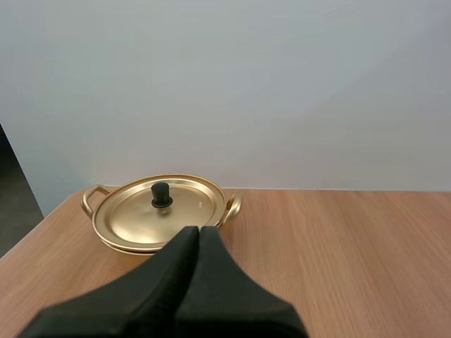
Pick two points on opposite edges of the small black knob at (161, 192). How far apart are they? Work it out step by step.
Real size ≈ 3.3 cm
Edges: (161, 181), (162, 207)
Size in the image = √((162 - 161)² + (207 - 181)²) = 26 px
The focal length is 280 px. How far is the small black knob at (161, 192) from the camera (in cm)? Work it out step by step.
Depth = focal length × real size / size in the image = 280 × 3.3 / 26 = 35.5 cm
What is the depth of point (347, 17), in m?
0.392
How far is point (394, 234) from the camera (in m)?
0.407
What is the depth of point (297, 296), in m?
0.320
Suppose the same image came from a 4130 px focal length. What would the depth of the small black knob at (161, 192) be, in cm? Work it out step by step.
Depth = focal length × real size / size in the image = 4130 × 3.3 / 26 = 524.2 cm
